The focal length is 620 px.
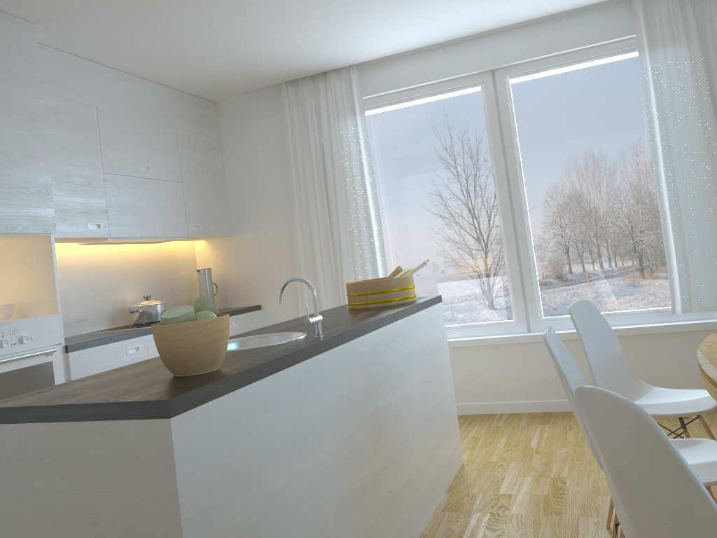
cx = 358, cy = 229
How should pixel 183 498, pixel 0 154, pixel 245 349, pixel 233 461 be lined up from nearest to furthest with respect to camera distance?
pixel 183 498 < pixel 233 461 < pixel 245 349 < pixel 0 154

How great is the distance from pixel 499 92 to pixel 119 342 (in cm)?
307

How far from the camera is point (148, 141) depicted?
4.43 metres

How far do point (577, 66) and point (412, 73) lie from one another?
1174 mm

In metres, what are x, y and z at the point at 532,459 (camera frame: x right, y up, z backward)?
(0.95, -1.26, -3.40)

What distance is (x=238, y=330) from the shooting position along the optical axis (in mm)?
4791

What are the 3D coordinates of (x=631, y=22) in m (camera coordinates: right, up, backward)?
(1.82, 1.38, -4.13)

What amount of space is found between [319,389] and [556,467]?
187 cm

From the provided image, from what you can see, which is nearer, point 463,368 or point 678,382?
point 678,382

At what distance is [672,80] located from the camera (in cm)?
397

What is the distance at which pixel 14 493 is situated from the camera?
4.83 ft

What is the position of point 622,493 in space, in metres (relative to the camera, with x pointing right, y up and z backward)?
(0.50, -0.50, -1.18)

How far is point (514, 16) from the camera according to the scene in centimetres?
417

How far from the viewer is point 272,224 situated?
5111 mm

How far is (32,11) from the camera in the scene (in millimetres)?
3238

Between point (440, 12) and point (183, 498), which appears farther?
point (440, 12)

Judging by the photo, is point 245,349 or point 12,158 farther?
point 12,158

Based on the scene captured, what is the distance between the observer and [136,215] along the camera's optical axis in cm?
420

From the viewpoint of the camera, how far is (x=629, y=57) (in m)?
4.22

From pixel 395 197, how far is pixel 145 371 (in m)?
3.22

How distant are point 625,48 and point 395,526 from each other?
3.41 metres

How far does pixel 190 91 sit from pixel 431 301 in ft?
9.06

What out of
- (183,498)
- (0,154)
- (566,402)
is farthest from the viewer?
(566,402)
